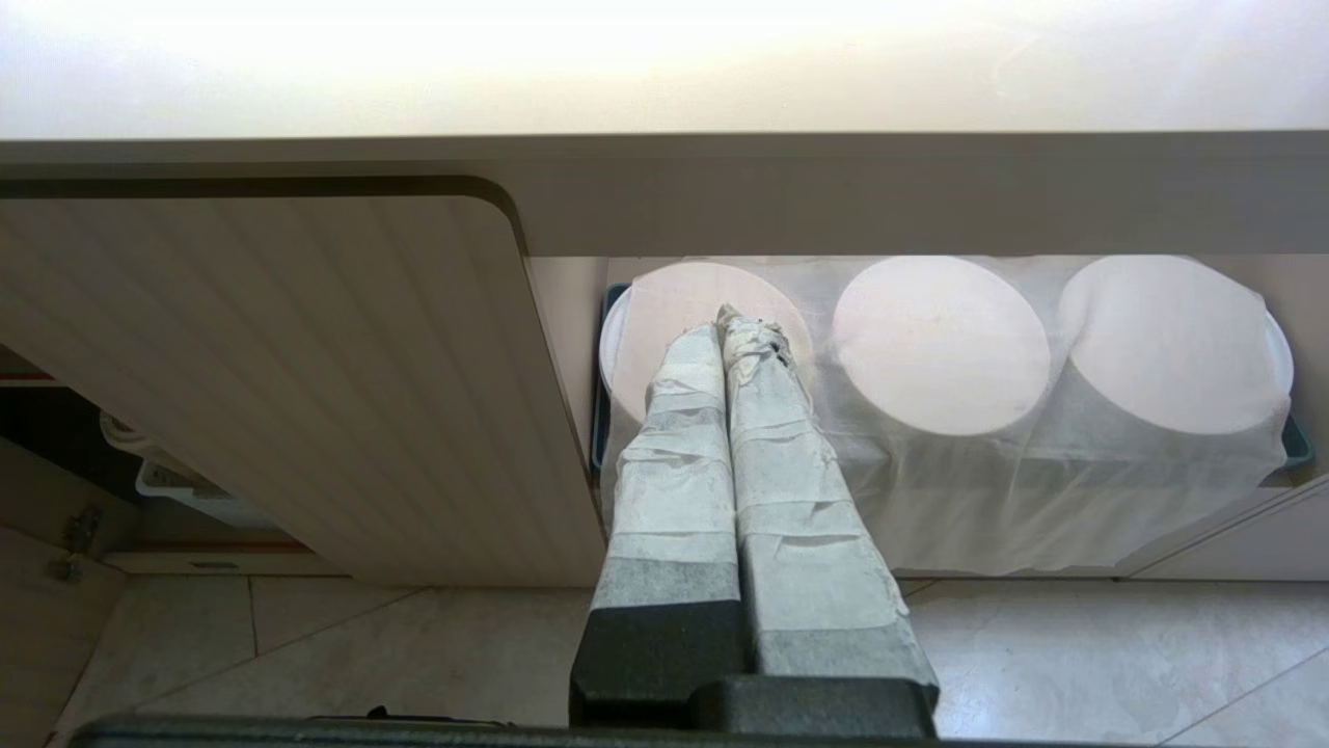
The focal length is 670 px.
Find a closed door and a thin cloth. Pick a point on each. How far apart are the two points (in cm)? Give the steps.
Closed door: at (312, 383), depth ≈ 52.0 cm
Thin cloth: at (939, 344), depth ≈ 75.5 cm
Offset in the image plane ≈ 59.2 cm
Depth offset = 75.5 − 52.0 = 23.5 cm
Total distance = √(offset in the image plane² + depth offset²) = √(59.2² + 23.5²) = 63.7 cm
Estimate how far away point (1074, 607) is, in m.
1.064
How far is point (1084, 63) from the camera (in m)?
0.345
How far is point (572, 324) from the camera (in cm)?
59.6
